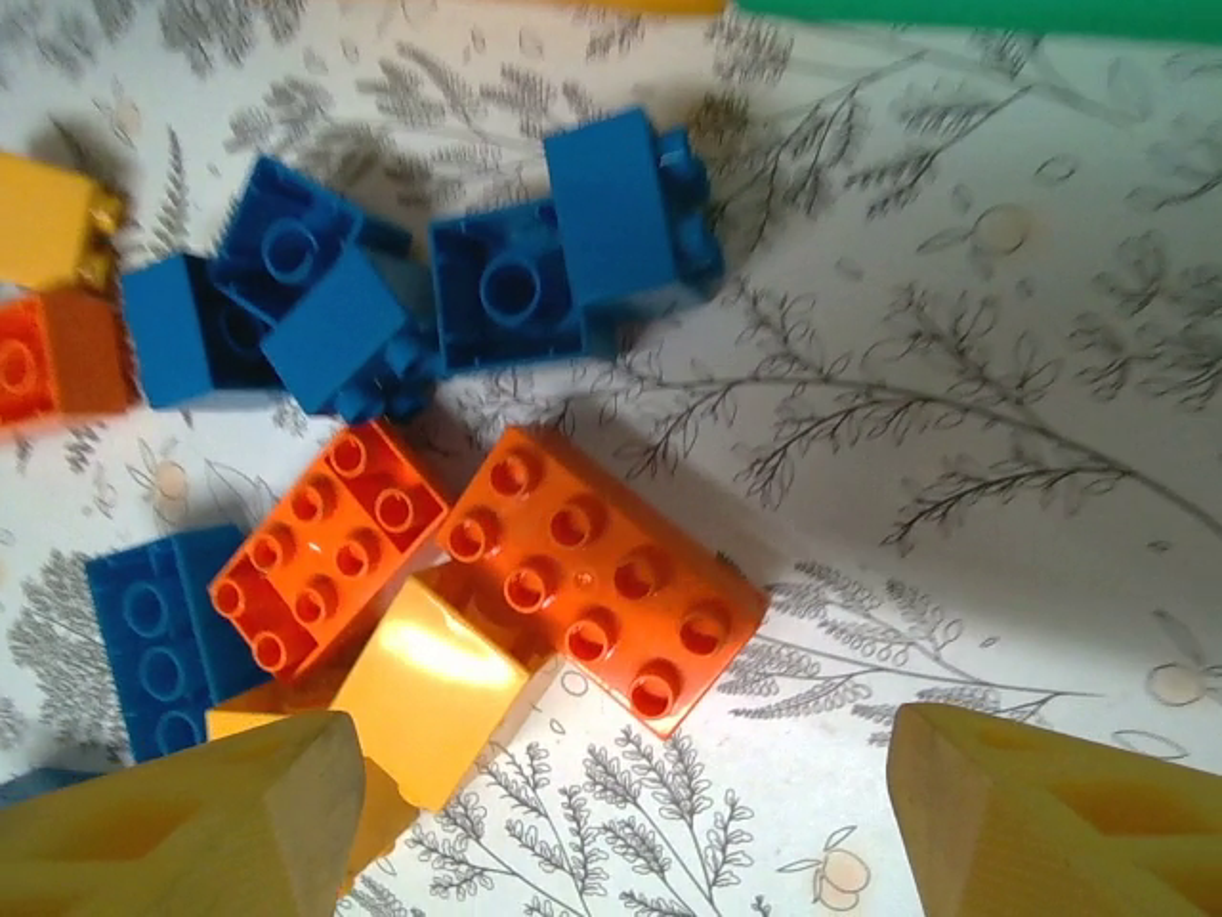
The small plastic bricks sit 14.6 centimeters from the camera.
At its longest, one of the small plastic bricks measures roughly 6.2 centimeters.
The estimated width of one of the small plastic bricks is 3.3 centimeters.
